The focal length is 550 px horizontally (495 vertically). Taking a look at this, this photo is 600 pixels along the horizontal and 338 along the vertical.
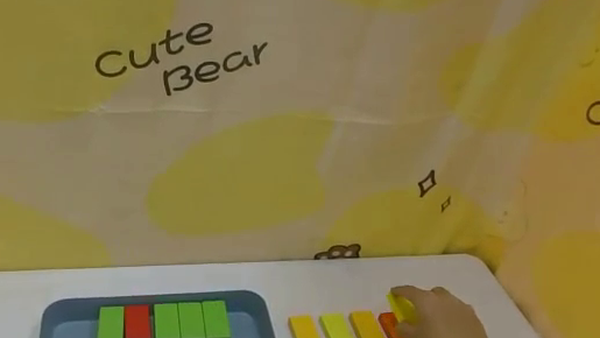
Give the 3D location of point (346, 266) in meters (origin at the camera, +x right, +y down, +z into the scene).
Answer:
(0.065, 0.159, 0.819)

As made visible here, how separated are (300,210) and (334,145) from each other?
0.375 feet

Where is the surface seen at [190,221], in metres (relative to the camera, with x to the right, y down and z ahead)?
(-0.147, 0.079, 0.720)

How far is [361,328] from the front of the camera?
2.366 ft

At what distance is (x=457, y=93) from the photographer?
738 mm

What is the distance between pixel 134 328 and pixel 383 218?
386mm

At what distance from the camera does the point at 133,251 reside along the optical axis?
2.378ft

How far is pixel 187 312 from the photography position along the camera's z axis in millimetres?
664

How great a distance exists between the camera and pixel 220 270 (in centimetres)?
75.4

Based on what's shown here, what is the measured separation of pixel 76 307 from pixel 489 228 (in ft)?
2.04

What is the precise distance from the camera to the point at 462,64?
28.03 inches

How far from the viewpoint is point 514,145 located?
799 millimetres

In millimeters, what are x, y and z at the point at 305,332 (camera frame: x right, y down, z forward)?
(5, 229, 697)

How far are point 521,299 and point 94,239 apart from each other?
0.59 metres

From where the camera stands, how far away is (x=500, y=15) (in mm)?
685

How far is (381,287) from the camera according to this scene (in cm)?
79.5
